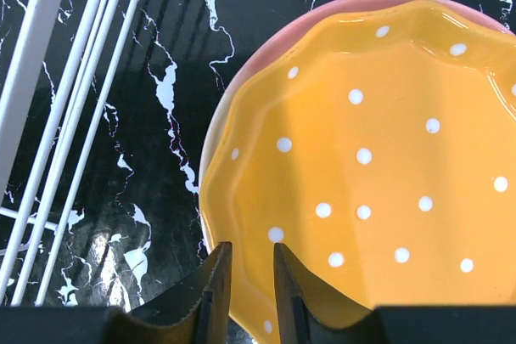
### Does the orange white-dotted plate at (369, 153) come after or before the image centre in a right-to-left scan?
Before.

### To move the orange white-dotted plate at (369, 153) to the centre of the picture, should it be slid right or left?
Left.

